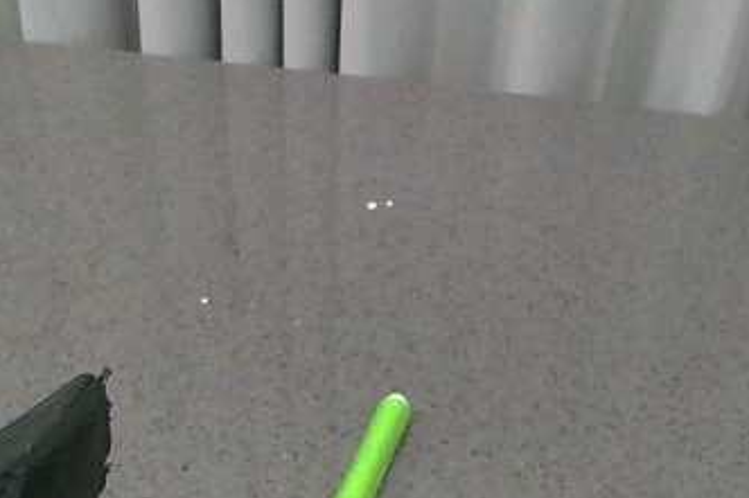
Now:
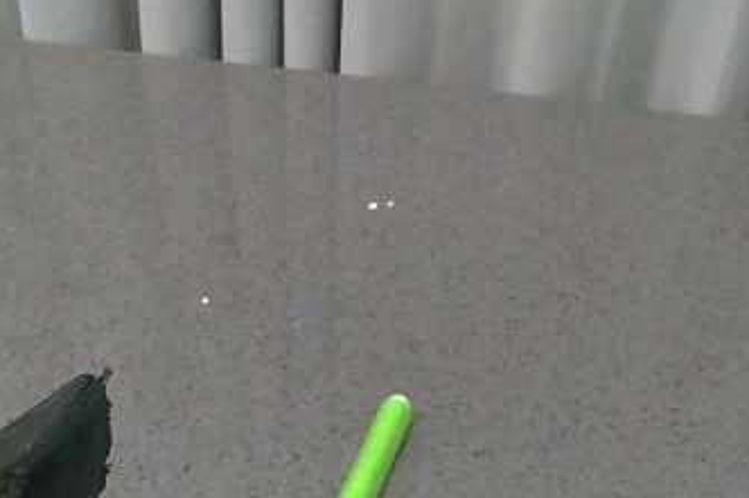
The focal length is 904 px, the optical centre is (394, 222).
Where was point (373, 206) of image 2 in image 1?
[372, 205]
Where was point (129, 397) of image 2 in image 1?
[129, 396]
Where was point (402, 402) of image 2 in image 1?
[401, 400]
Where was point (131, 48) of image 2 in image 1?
[131, 48]
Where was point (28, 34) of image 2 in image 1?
[28, 35]
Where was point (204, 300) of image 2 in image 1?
[203, 300]
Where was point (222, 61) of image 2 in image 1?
[221, 62]
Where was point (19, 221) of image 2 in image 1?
[19, 221]
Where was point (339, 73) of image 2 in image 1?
[338, 73]
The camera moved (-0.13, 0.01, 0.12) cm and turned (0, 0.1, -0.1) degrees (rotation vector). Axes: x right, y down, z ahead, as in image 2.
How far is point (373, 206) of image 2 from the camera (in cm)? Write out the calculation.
In image 1: (372, 205)
Lens distortion: small
Without the rotation = (372, 205) rotated by (0, -0.1, 0.1) degrees = (370, 205)
Parallax in x = 370 - 373 = -3 px, too small to triangulate
Depth ≈ 57.0 cm
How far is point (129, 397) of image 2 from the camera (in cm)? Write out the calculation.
In image 1: (129, 396)
Lens distortion: small
Without the rotation = (129, 396) rotated by (0, -0.1, 0.1) degrees = (127, 396)
Parallax in x = 127 - 129 = -2 px, too small to triangulate
Depth ≈ 41.9 cm
